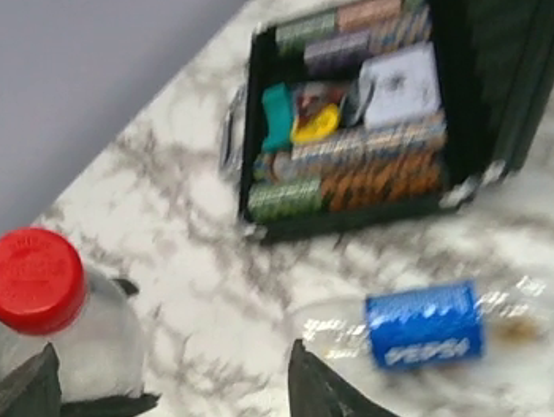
In a re-render with exponential distance fog, which would show stronger contrast, the Pepsi-labelled bottle located at column 424, row 325 or the cap located at column 30, row 281? Format: JSON
=> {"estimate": "the cap"}
In a horizontally flipped copy of this image, which side of the Pepsi-labelled bottle located at column 424, row 325 would the cap located at column 30, row 281 be on, right or left? Format: JSON
=> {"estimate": "right"}
Horizontally in the camera view, the space between the Pepsi-labelled bottle located at column 424, row 325 and the cap located at column 30, row 281 lies on which side of the Pepsi-labelled bottle located at column 424, row 325, left or right? Format: JSON
=> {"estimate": "left"}
